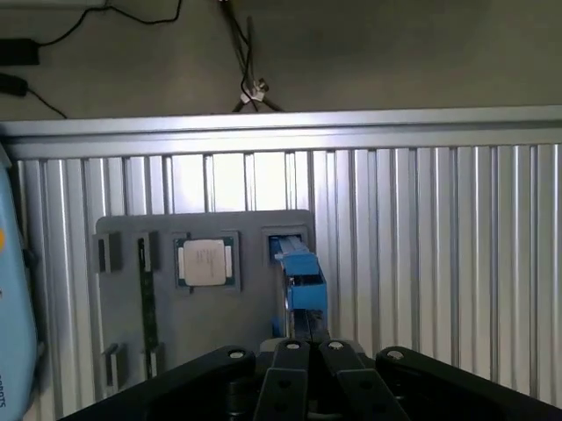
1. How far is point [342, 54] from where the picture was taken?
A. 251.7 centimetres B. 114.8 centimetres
B. 114.8 centimetres
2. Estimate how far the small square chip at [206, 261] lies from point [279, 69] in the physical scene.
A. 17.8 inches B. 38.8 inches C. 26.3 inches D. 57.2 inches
B. 38.8 inches
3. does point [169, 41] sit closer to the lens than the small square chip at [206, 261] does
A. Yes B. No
B. No
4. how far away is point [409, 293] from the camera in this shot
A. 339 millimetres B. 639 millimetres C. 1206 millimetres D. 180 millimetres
A. 339 millimetres
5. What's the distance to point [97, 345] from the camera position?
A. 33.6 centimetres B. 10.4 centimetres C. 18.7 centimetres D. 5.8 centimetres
A. 33.6 centimetres
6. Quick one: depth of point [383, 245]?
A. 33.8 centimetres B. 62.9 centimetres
A. 33.8 centimetres
